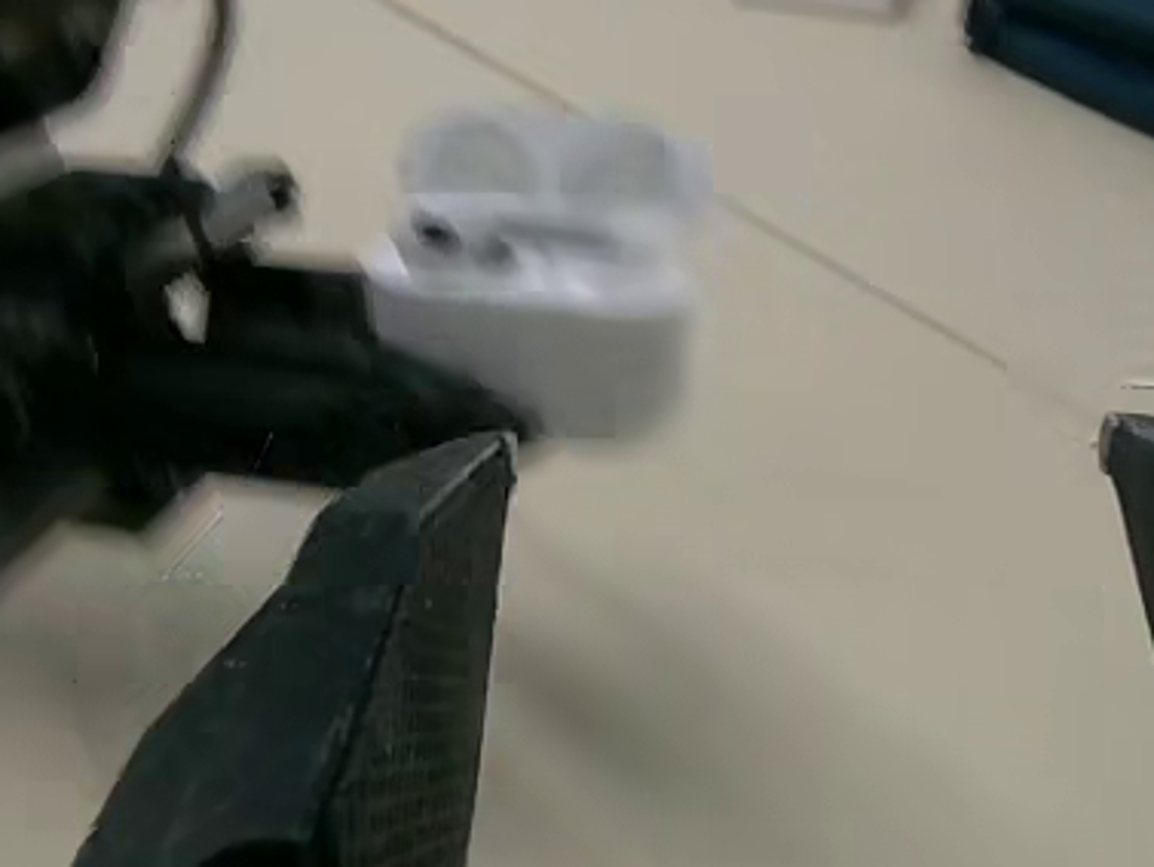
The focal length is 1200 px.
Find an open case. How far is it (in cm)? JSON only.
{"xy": [537, 292], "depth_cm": 18.7}
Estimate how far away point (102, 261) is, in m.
0.20
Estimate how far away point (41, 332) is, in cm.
19.9
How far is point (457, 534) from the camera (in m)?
0.08
